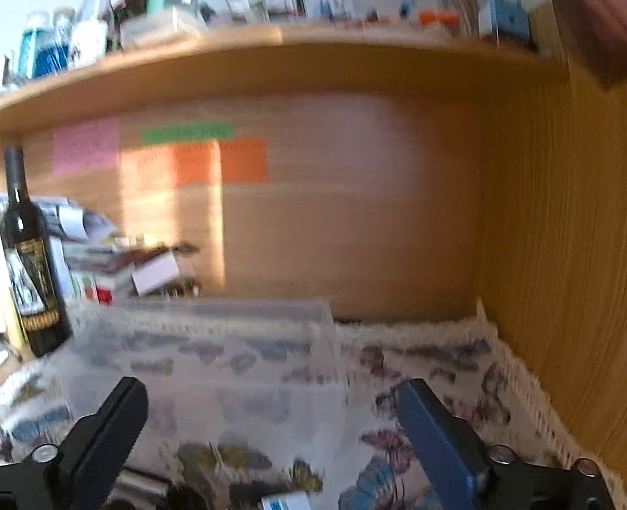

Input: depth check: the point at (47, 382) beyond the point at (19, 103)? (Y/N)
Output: Y.
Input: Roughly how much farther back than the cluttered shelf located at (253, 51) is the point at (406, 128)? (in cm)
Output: Around 19.2 centimeters.
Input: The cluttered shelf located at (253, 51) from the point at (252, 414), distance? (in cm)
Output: Around 29.6 centimeters.
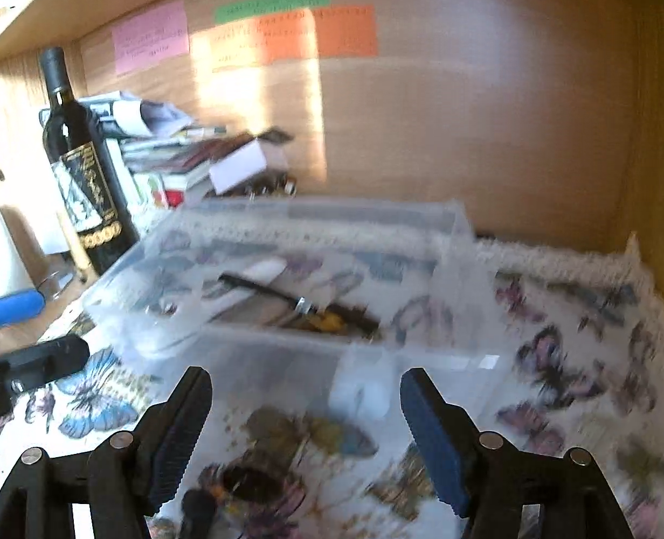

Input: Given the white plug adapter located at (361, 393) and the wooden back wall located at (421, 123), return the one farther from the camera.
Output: The wooden back wall.
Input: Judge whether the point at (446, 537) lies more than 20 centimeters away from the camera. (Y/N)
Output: N.
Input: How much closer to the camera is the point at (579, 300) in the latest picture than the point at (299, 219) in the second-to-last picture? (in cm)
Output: 22.8 centimeters.
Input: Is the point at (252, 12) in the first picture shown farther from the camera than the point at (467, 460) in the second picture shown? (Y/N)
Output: Y.
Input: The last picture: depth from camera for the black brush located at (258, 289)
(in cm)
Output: Around 26.6 centimeters.
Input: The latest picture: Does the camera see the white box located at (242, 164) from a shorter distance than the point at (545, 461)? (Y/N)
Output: N.
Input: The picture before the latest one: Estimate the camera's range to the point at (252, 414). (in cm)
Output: Around 23.9 centimeters.
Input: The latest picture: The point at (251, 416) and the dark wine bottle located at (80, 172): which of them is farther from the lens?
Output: The dark wine bottle located at (80, 172).
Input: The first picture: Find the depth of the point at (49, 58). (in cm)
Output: Around 25.9 centimeters.
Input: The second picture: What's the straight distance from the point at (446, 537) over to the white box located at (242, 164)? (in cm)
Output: Around 36.7 centimeters.
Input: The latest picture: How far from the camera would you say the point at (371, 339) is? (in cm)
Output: Around 23.6 centimeters.
